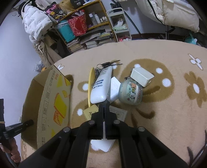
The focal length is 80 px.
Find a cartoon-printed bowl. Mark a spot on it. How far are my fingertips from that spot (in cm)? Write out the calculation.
Where the fingertips would meet: pixel (103, 107), depth ≈ 12.9 cm
Cartoon-printed bowl: pixel (130, 92), depth ≈ 15.8 cm
Forward = object depth - fingertip depth = 15.8 - 12.9 = 2.9 cm
Right of the fingertips ≈ 5.6 cm
Down from the fingertips ≈ -2.3 cm
Straight-line distance = sqrt(forward^2 + right^2 + down^2) = sqrt(2.9^2 + 5.6^2 + (-2.3)^2) = 6.7 cm
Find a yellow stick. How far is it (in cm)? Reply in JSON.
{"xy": [90, 82], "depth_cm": 19.7}
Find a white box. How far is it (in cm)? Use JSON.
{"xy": [141, 76], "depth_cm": 16.6}
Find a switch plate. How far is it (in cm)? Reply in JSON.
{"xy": [119, 113], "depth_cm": 16.7}
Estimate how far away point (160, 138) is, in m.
0.109
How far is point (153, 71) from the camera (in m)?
0.197
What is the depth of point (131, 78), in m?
0.196
